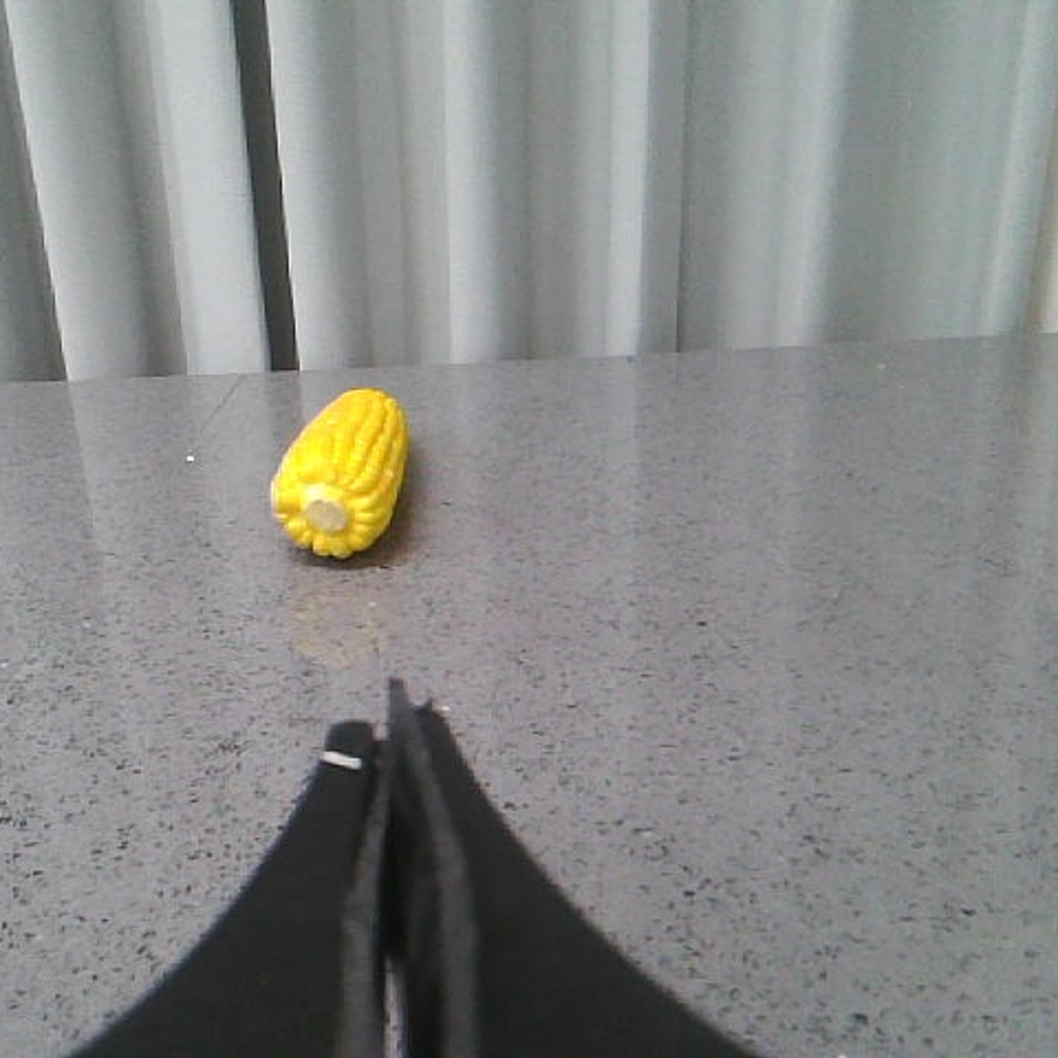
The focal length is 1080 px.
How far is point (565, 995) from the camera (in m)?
0.066
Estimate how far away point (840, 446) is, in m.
0.548
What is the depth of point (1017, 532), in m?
0.435
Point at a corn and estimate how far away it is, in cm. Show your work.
Position in the image: (338, 472)
Endpoints: (292, 444), (398, 497)
Size in pixels = √((398 - 292)² + (497 - 444)²) = 119 px
Actual size ≈ 5.2 cm
Distance from the camera = focal length · actual size / size in pixels = 1080 · 5.2 / 119 = 47.2 cm
